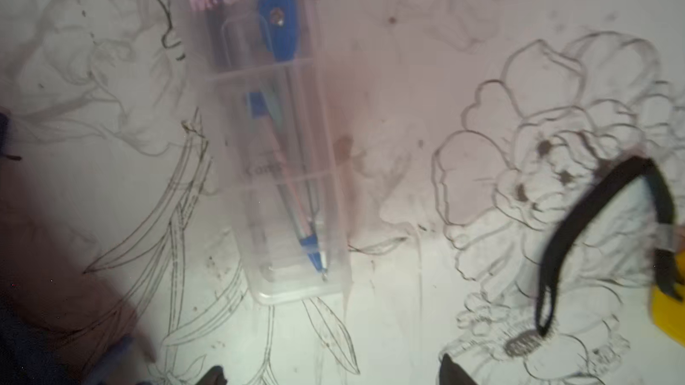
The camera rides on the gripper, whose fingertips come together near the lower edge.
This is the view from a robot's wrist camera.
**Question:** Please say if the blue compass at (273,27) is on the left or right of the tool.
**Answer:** From what I can see, left.

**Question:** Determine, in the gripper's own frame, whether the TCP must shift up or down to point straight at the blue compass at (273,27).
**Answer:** Move the gripper up.

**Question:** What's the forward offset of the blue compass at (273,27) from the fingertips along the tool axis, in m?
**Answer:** Approximately 0.046 m.

